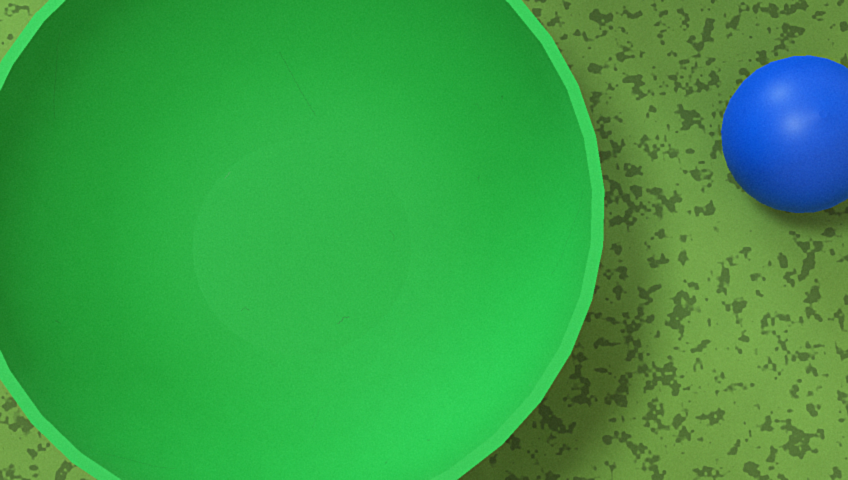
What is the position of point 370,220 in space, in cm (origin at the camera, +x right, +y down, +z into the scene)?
(-1.5, -0.6, 39.8)

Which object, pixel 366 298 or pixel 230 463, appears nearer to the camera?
pixel 230 463

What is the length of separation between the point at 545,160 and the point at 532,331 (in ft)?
0.148

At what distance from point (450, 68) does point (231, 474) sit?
4.84 inches

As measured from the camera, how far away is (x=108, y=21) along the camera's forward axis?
36.7 cm

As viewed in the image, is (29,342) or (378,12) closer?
(29,342)

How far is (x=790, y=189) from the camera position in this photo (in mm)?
371

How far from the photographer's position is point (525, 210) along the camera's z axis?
376 millimetres

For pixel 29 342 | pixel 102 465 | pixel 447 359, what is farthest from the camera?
pixel 447 359

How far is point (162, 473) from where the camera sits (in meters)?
0.347

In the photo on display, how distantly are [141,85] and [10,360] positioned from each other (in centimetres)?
9.0

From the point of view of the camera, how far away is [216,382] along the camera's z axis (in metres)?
0.385

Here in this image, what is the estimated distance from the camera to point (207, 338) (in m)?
0.390

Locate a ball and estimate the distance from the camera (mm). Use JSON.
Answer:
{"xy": [790, 134], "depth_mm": 364}

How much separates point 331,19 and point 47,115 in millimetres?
81

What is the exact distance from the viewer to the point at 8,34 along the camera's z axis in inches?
16.19

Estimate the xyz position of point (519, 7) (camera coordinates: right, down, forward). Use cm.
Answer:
(2.4, -5.7, 34.7)

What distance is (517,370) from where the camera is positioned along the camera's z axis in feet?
1.165
